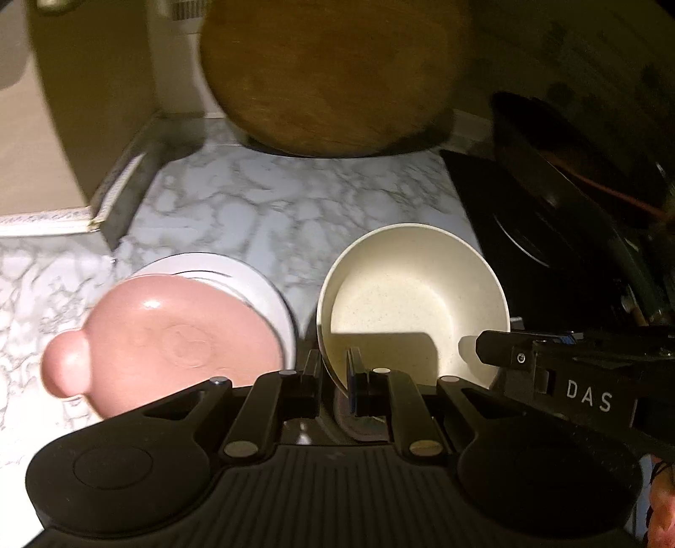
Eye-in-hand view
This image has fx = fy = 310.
In this image, the depth of the spot at pixel [502, 406] is roughly 2.9 inches.
Ranking the spot at pixel [198, 439] and the spot at pixel [156, 154] by depth, the farther comes out as the spot at pixel [156, 154].
The real-world distance between the spot at pixel [156, 154] and the spot at pixel [122, 404] is approximately 14.8 inches.
